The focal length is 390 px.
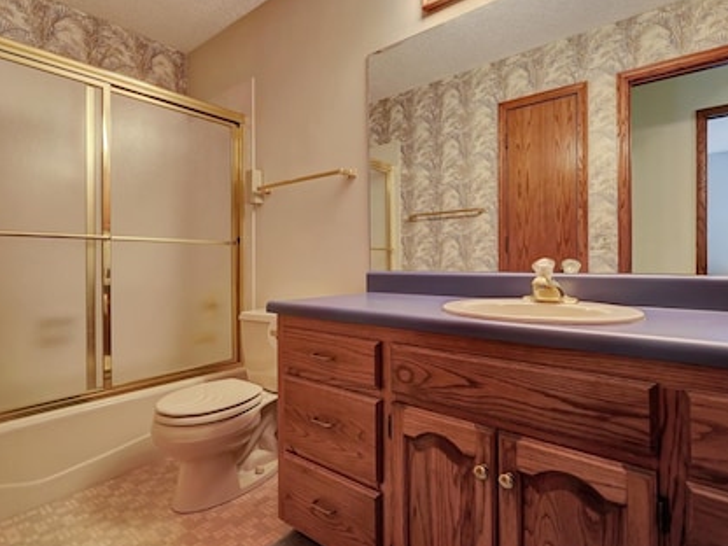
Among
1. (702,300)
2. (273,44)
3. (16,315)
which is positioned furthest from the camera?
(273,44)

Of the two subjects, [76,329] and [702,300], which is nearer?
[702,300]

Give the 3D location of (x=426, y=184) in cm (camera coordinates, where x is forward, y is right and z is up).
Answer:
(150, 25, 34)

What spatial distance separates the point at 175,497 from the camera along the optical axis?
1517 mm

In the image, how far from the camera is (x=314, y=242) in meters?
1.94

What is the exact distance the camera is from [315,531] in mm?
1163

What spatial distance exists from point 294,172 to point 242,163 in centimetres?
47

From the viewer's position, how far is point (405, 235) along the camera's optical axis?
5.12 ft

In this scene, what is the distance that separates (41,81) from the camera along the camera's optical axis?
1.74 meters

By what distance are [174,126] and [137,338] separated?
3.75 feet

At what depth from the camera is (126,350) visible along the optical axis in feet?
6.53

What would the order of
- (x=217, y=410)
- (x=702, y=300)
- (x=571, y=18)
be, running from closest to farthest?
(x=702, y=300), (x=571, y=18), (x=217, y=410)

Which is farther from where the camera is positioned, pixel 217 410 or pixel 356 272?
pixel 356 272

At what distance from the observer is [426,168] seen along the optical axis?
1.50 metres

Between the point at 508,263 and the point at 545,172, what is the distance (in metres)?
0.31

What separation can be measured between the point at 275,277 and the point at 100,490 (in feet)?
3.86

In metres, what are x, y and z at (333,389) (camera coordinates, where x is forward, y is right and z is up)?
(1.09, -0.08, -0.33)

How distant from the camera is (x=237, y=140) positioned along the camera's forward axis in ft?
7.50

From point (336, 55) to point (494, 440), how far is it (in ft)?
5.67

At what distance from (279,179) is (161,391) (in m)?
1.23

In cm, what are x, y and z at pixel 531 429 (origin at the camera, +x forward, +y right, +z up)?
(75, 33, -31)

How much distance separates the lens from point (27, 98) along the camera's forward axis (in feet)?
5.66

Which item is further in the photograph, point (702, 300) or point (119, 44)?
point (119, 44)
